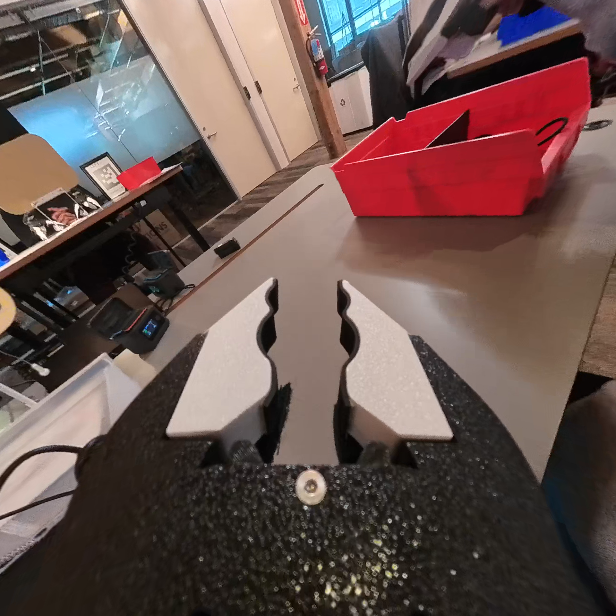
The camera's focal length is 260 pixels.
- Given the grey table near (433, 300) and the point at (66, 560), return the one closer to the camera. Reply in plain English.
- Of the grey table near (433, 300) and the point at (66, 560), the one in front from the camera's view is the point at (66, 560).
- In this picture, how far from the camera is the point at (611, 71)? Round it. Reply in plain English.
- Seen from the camera, the point at (611, 71) lies at a depth of 48 inches.
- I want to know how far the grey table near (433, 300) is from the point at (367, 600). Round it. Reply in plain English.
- In the real scene, the grey table near (433, 300) and the point at (367, 600) are separated by 11 inches, point to point.
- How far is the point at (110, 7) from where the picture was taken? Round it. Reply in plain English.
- The photo places the point at (110, 7) at a depth of 109 inches.
